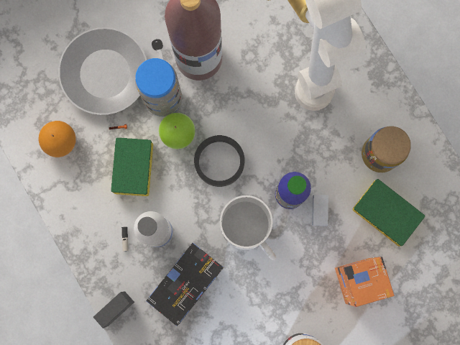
Prompt: Compare the depth of point (266, 159) and the bottle at (153, 229); which is closer to the camera? Reply in plain English.
Response: I'd say the bottle at (153, 229).

Prompt: In this image, is the box at (113, 309) over 0.8 m away from the camera?
Response: yes

Prompt: What is the distance between the camera and point (376, 216)? Give it in metres. Reply in plain English.
Response: 1.3 m.

Prompt: What's the range from the camera to the plate at (100, 70)? Give it in metres. Reply in plain English.
Response: The plate at (100, 70) sits about 1.4 m away.

